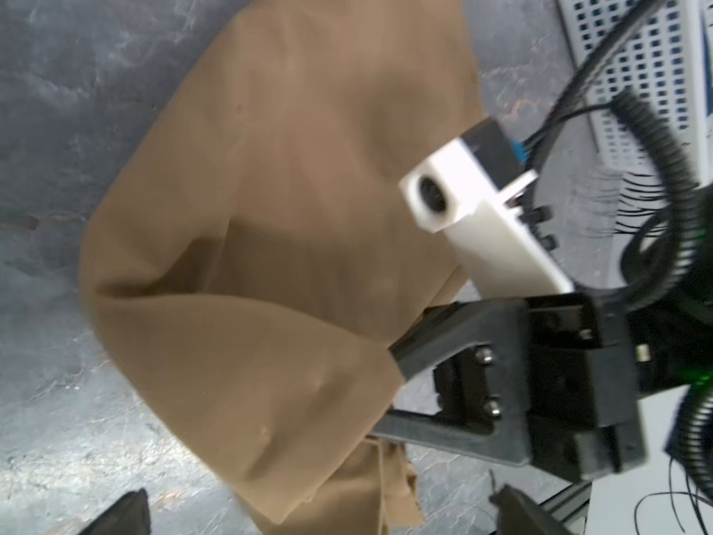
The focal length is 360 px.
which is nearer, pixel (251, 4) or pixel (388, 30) pixel (251, 4)
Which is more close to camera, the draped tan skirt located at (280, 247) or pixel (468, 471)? the draped tan skirt located at (280, 247)
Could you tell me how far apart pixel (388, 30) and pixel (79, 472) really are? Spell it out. twenty-seven centimetres
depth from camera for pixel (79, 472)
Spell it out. fourteen centimetres
